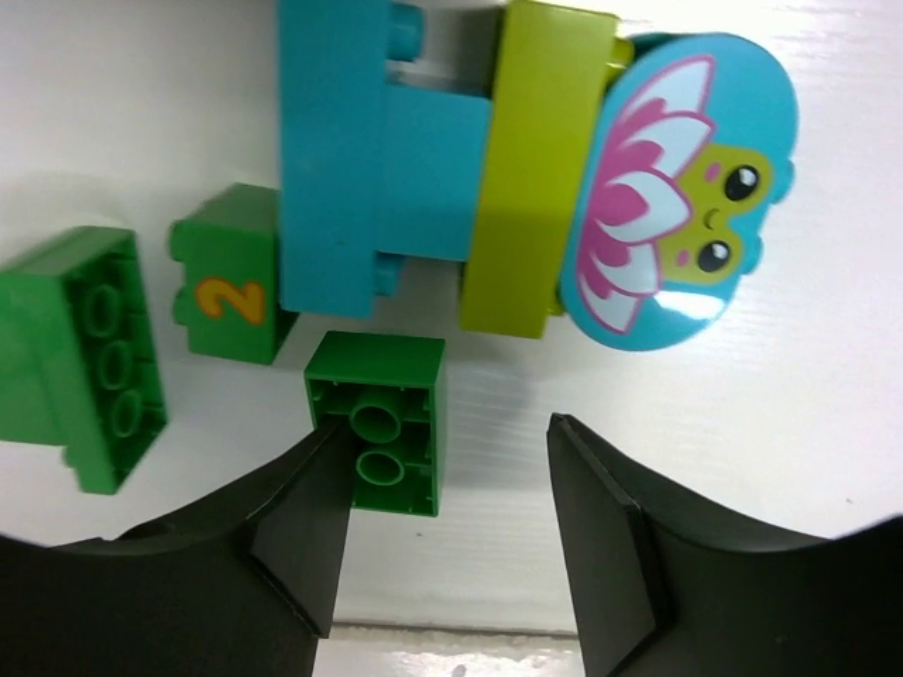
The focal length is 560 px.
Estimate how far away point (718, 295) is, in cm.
11.6
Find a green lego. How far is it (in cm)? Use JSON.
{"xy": [79, 380], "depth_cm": 12.8}
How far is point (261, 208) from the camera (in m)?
0.122
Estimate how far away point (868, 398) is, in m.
0.169
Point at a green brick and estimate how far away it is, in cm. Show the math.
Location: (233, 318)
Opposite edges: (226, 191), (237, 360)
Span in pixels = √((237 − 226)² + (360 − 191)²) = 169 px
Actual span ≈ 3.9 cm
Depth = focal length × actual span ÷ span in pixels = 560 × 3.9 ÷ 169 = 12.9 cm
